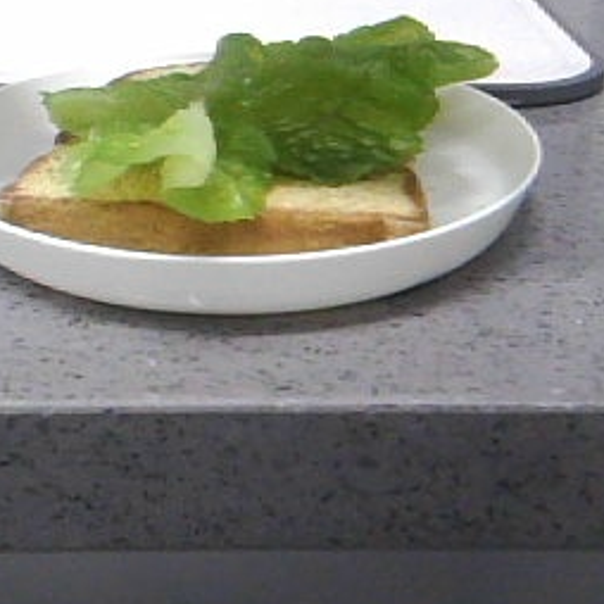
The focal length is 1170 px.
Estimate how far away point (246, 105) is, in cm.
33.7
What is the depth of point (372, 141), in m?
0.332
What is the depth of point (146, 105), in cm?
33.1
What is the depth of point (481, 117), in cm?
38.6
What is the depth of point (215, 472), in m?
0.265
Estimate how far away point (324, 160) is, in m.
0.333
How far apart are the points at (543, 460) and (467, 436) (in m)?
0.019
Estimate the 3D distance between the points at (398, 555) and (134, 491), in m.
0.076
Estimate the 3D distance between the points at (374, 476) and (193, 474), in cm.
4.1
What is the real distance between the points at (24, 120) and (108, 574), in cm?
16.9
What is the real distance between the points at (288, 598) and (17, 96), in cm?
19.6
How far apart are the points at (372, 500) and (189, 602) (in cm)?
6.6
